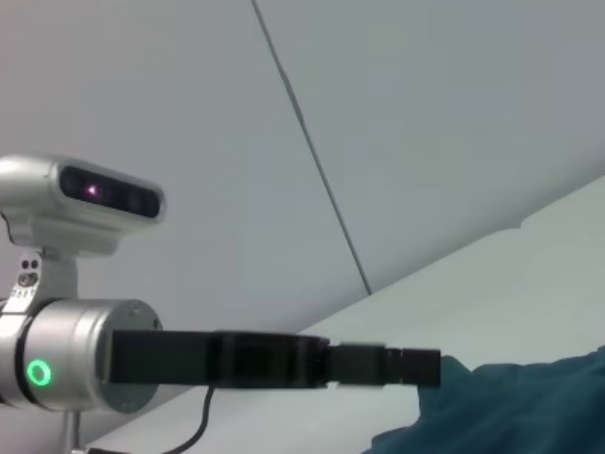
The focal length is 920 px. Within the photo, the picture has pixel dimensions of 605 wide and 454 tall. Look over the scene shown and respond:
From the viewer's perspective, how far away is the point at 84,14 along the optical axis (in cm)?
78.9

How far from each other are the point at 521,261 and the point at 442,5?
0.859 ft

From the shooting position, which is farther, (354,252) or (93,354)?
(354,252)

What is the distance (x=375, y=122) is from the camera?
0.887m

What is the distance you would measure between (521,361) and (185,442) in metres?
0.281

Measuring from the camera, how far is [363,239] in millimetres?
906

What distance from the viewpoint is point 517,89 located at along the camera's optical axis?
3.036 feet

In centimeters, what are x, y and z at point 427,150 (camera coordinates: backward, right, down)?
(-90.8, 12.4, -7.7)

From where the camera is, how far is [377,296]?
2.910ft

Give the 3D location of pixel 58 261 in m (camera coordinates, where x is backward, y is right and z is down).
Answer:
(-0.516, -0.131, 0.018)

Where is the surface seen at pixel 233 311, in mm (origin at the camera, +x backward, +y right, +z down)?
(-881, -64, 80)

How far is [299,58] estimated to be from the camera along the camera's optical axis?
85.2 centimetres

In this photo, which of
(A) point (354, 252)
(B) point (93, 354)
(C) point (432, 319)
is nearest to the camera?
(B) point (93, 354)

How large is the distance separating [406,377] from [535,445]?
79mm

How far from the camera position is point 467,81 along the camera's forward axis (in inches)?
35.69

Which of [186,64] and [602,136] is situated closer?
[186,64]

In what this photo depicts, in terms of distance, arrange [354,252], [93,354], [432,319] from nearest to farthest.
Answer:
[93,354] < [432,319] < [354,252]

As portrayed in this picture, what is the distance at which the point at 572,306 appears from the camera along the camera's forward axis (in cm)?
68.8

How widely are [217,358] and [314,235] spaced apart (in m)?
0.428

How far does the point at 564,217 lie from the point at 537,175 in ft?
0.282

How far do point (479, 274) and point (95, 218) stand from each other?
0.424m

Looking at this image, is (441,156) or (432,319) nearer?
(432,319)

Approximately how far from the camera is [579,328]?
649mm
